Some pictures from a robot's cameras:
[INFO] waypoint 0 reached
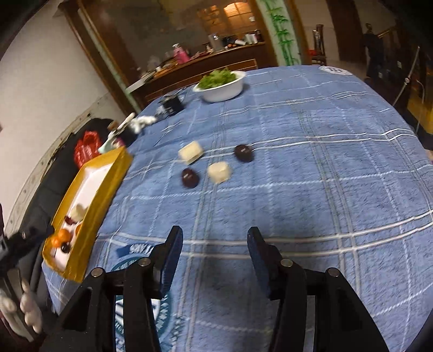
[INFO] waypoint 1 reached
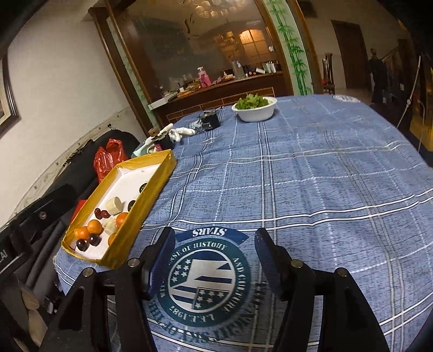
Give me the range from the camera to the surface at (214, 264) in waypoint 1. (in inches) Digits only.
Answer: 7.1
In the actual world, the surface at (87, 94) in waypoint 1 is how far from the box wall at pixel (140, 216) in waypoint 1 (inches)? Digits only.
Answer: 67.5
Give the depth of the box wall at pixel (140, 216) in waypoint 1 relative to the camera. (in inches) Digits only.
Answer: 10.7
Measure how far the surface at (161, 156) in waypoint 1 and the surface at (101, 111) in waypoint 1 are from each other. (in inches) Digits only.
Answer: 60.0
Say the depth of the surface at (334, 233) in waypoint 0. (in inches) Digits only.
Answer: 4.8
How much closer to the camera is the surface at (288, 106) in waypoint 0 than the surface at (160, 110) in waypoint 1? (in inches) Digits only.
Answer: 42.6
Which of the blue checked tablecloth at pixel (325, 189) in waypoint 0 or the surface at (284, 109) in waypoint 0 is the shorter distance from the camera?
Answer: blue checked tablecloth at pixel (325, 189) in waypoint 0
